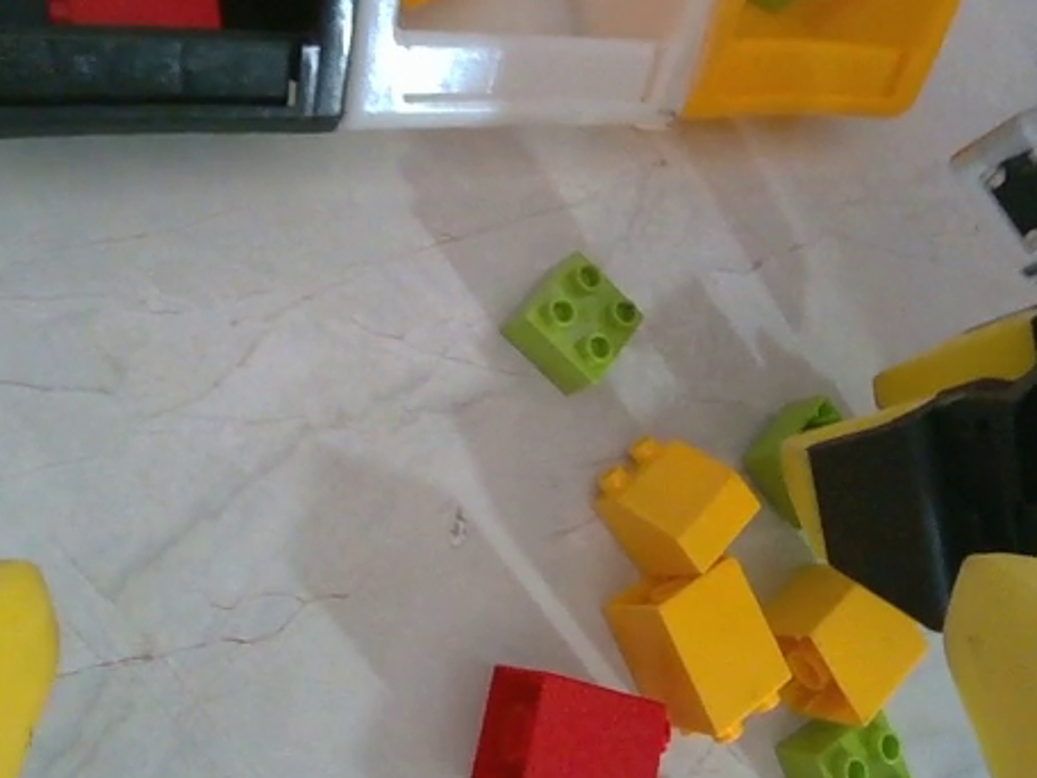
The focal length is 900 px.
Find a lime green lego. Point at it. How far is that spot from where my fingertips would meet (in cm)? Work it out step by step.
Where the fingertips would meet: at (499, 607), depth: about 9.3 cm
Lime green lego: at (578, 321), depth: about 28.0 cm
Ahead = object depth - fingertip depth = 28.0 - 9.3 = 18.7 cm
Right of the fingertips: about 2.6 cm
Down from the fingertips: about -1.9 cm
Straight-line distance = sqrt(ahead^2 + right^2 + down^2) = sqrt(18.7^2 + 2.6^2 + (-1.9)^2) = 19.0 cm
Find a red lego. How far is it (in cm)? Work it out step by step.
Location: (567, 745)
Edges: (482, 731), (659, 766)
Size in pixels = sqrt((659 - 482)^2 + (766 - 731)^2) = 180 px
Actual size: about 4.7 cm
Depth = focal length * actual size / size in pixels = 900 * 4.7 / 180 = 23.5 cm
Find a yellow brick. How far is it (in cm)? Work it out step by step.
Location: (674, 506)
Edges: (632, 461), (721, 556)
Size in pixels = sqrt((721 - 632)^2 + (556 - 461)^2) = 130 px
Actual size: about 3.9 cm
Depth = focal length * actual size / size in pixels = 900 * 3.9 / 130 = 27.0 cm
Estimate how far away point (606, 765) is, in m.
0.228
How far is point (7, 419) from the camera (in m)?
0.223
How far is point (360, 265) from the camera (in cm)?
27.7
